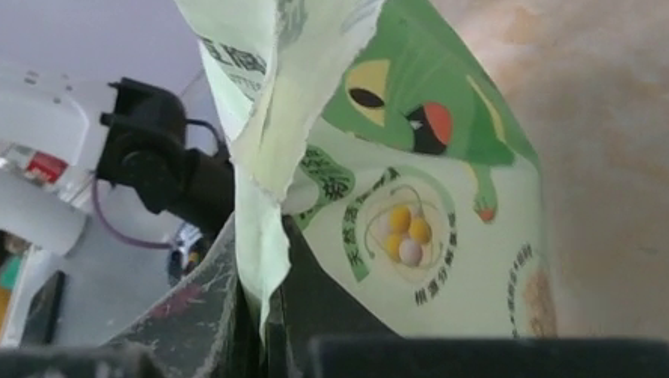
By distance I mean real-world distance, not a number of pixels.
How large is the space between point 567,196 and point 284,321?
0.30 metres

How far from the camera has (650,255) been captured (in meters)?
0.31

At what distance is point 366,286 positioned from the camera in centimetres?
16.5

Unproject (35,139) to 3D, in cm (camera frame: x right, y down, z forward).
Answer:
(-23.7, -3.9, 49.6)

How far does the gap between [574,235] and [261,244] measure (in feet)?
0.88

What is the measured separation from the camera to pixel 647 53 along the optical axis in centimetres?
35.9

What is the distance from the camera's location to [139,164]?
0.51 metres

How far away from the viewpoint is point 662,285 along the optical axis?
0.981 ft

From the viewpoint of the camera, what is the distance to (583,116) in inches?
14.59

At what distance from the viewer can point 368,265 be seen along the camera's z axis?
16.6 centimetres

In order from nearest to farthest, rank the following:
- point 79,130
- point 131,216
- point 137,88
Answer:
point 79,130
point 137,88
point 131,216

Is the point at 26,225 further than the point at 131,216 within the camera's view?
Yes

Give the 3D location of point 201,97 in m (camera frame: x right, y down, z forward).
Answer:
(-0.170, -0.117, 0.812)

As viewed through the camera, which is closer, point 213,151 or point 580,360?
point 580,360

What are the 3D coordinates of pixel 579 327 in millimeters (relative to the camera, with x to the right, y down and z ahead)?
(113, 64, 318)

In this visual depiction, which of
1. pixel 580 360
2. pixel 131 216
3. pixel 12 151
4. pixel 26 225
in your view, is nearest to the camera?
pixel 580 360

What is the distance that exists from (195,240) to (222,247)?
534mm

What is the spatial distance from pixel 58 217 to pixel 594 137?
28.96 inches

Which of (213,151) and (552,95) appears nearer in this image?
(552,95)

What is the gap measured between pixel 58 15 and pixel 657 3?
26.42 inches

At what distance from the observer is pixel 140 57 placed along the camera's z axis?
2.725ft

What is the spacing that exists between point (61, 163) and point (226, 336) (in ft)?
3.32

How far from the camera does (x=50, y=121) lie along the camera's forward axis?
1.606 ft
